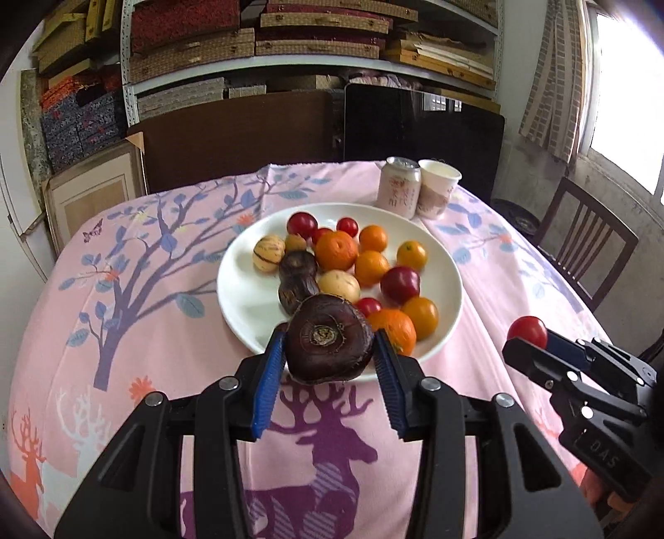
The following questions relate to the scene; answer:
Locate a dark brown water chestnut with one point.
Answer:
[328, 338]

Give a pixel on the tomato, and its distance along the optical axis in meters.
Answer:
(527,331), 0.116 meters

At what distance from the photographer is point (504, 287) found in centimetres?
28.3

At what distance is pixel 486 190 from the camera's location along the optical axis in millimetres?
1255

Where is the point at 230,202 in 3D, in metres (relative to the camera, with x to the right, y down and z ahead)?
(-0.169, -0.122, 0.406)

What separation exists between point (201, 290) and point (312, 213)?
0.18 metres

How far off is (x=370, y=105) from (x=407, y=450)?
109.6 cm

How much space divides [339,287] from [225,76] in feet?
3.73

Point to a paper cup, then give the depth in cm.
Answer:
(438, 189), 35.5 cm

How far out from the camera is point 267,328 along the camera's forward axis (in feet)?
0.75

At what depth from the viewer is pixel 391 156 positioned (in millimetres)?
1033

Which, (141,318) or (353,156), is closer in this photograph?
(141,318)

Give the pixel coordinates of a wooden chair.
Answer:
(585,249)

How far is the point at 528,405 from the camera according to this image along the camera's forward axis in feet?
0.55

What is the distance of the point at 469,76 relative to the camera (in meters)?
0.87

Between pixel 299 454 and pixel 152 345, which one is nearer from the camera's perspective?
pixel 299 454

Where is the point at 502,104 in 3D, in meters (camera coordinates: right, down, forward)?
(1.036, -1.008, 1.007)

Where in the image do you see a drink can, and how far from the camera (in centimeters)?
(399, 188), 34.9 centimeters

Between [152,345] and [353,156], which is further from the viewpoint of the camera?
[353,156]

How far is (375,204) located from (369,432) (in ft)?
1.15

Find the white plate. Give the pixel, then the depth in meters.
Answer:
[241, 294], 0.248 meters

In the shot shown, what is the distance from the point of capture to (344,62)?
820 mm

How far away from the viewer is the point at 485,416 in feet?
0.21
